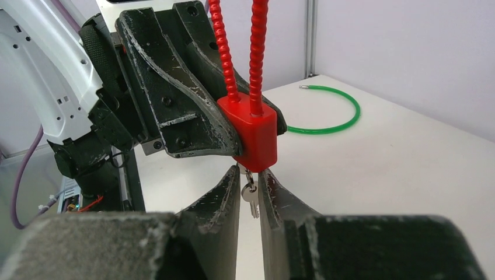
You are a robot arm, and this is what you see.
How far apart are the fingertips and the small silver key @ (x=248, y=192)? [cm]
Approximately 1.3 centimetres.

